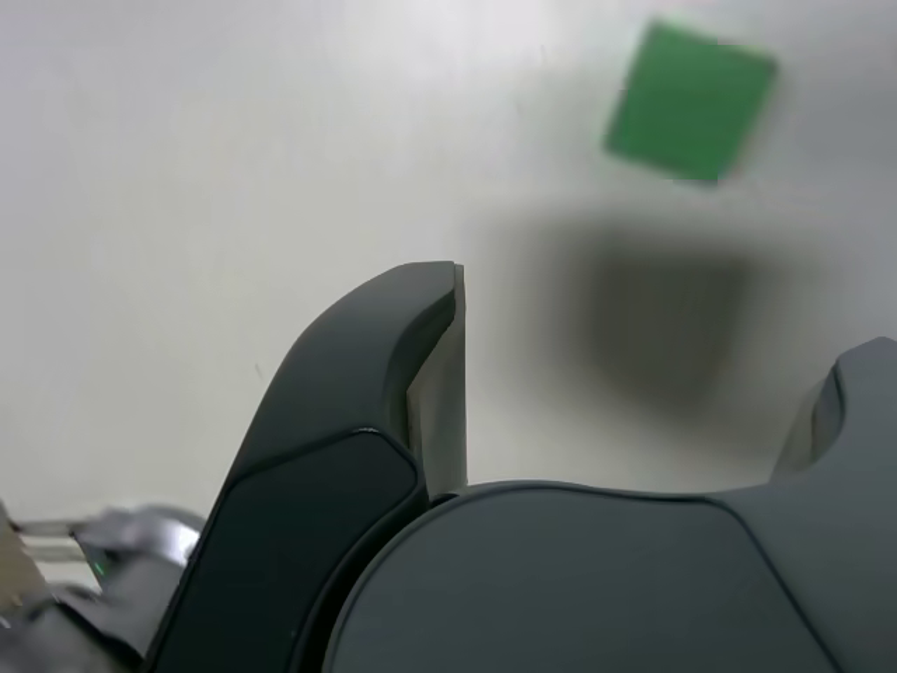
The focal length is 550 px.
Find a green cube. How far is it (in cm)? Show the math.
Pixel: (690, 101)
Edges: (625, 79), (752, 127)
Size in pixels = √((752 - 625)² + (127 - 79)²) = 136 px
Real size ≈ 5.0 cm
Depth = focal length × real size / size in pixels = 550 × 5.0 / 136 = 20.2 cm
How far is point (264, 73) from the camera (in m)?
0.23
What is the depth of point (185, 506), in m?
0.38
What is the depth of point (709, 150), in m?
0.21
